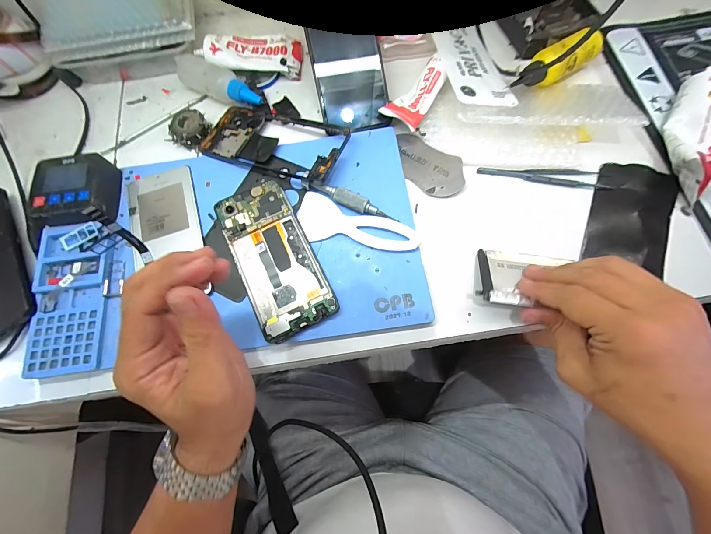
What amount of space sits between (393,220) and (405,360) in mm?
791

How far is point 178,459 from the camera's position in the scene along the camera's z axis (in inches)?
8.76

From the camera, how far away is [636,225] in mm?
312

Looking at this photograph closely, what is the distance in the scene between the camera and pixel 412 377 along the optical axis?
3.156 ft

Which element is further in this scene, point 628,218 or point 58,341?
point 628,218

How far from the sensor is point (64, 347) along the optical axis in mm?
283

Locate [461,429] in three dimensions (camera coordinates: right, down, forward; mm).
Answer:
(146, 224, 430)

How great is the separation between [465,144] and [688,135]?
0.22 meters

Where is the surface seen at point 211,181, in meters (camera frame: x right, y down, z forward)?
(-0.160, -0.095, 0.346)

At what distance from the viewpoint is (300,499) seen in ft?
1.20

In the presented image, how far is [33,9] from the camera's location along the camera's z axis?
390mm

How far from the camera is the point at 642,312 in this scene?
19.4 centimetres

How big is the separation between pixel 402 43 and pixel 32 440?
0.61 m

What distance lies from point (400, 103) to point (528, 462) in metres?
0.45

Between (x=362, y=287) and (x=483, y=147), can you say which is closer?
(x=362, y=287)

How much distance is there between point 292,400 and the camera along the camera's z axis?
433 millimetres

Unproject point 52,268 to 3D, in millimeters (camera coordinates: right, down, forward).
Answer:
(-301, 2, 309)

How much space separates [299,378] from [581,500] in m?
0.40

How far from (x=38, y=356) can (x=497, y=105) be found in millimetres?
514

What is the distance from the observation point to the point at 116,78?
0.42 meters

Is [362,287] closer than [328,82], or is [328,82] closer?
[362,287]
